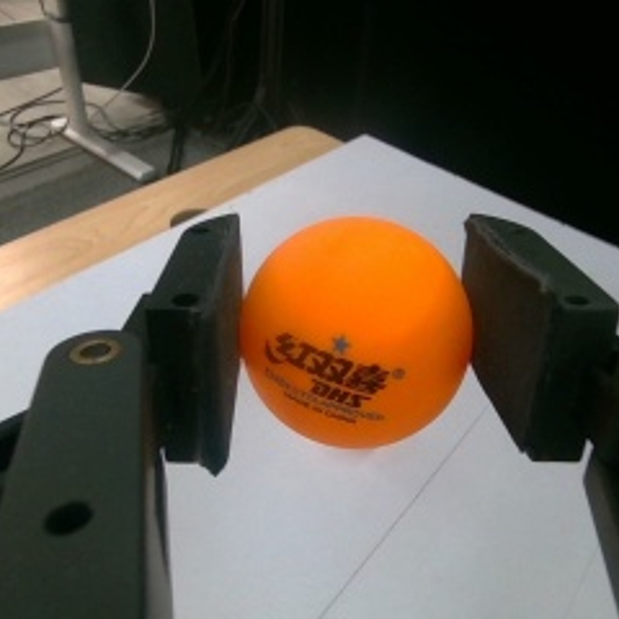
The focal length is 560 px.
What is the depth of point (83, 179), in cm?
182.8
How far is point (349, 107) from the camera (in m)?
1.62
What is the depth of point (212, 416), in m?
0.09
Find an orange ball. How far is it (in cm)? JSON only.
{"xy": [357, 321], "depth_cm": 9.8}
